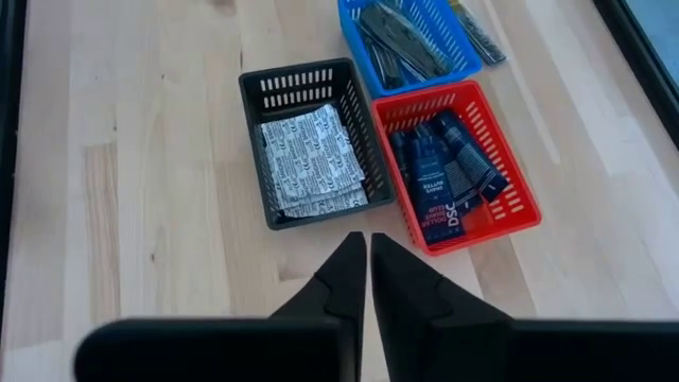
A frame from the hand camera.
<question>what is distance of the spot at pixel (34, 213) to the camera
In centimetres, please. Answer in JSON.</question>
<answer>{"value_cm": 32.1}</answer>
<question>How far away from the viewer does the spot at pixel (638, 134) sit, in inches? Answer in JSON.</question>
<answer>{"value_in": 15.9}</answer>
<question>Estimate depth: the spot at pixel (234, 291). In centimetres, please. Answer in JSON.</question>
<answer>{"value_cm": 31.3}</answer>
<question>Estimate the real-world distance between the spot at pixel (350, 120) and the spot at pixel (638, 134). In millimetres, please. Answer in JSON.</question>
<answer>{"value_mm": 346}</answer>
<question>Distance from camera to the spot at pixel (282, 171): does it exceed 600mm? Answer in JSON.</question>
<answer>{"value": false}</answer>
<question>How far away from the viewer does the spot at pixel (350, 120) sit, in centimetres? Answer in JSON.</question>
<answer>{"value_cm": 35.4}</answer>
